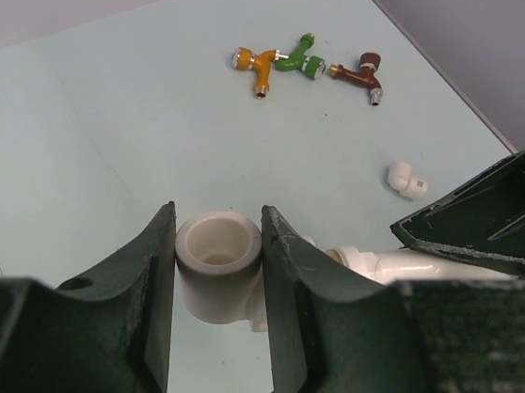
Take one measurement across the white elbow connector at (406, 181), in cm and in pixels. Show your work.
Physical size: about 6.8 cm
Edge pixels: (391, 166), (421, 197)
Apparent size = sqrt((421 - 391)^2 + (197 - 166)^2) = 43 px
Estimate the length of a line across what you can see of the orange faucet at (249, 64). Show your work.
Physical size: about 7.2 cm
Edge pixels: (233, 56), (268, 74)
Apparent size = sqrt((268 - 233)^2 + (74 - 56)^2) = 39 px
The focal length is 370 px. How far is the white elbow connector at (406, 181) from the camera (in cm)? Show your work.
Depth = focal length * physical size / apparent size = 370 * 6.8 / 43 = 58.5 cm
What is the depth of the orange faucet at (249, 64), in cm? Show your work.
Depth = focal length * physical size / apparent size = 370 * 7.2 / 39 = 68.3 cm
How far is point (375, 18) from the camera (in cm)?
78.9
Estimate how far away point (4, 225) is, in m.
0.53
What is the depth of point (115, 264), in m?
0.09
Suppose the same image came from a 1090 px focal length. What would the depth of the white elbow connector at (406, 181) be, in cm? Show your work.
Depth = focal length * physical size / apparent size = 1090 * 6.8 / 43 = 172.4 cm
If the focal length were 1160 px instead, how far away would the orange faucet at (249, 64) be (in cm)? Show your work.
Depth = focal length * physical size / apparent size = 1160 * 7.2 / 39 = 214.2 cm
